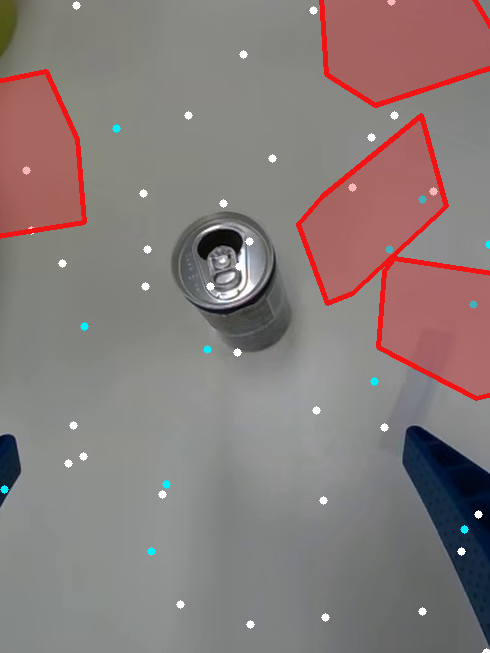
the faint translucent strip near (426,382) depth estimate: 32.5 cm.
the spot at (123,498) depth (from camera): 33.6 cm.
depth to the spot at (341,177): 36.7 cm.
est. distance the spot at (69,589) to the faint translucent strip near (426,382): 26.0 cm.
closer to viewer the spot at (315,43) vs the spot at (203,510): The spot at (203,510).
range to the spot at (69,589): 32.8 cm.
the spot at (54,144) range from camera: 41.7 cm.
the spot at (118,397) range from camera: 35.3 cm.
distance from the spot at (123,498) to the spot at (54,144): 29.0 cm.
